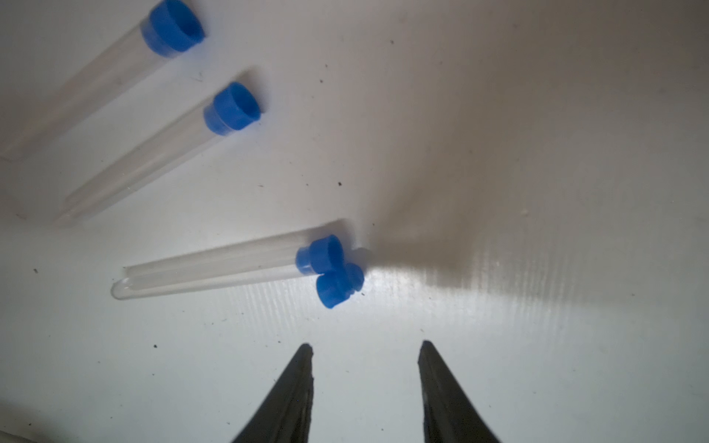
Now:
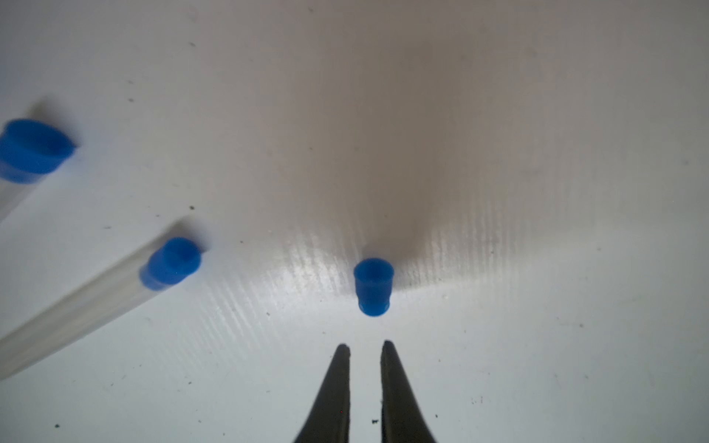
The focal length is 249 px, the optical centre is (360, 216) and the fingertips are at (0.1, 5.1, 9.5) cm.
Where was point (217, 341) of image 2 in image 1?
[318, 312]
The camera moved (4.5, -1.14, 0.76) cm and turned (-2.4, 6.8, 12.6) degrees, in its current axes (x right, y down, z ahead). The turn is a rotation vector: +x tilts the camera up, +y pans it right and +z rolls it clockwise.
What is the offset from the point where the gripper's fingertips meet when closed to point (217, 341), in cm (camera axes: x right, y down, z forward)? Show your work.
Match in image 1: (318, 312)
Lens distortion: small
Corrected for the turn = (318, 312) rotated by (2.4, -6.8, -12.6) degrees = (309, 312)
Disparity in x = 309 - 217 = 92 px
Pixels from centre = 309 - 360 = -51 px
Depth = (focal length * move right - pixels from centre * move ahead) / disparity = (249 * 4.5 - (-51) * 0.76) / 92 = (1120.5 - (-38.76)) / 92 = 1159.26 / 92 = 12.6 cm
Right of the camera ~ -7.3 cm
Down from the camera ~ 5.9 cm
From the fingertips = (right, down, depth) - fingertips = (-7.3, 5.9, 12.6) - (0.1, 5.1, 9.5) = (-7.4, 0.8, 3.1) cm
Would the fingertips close on that exact spot? no
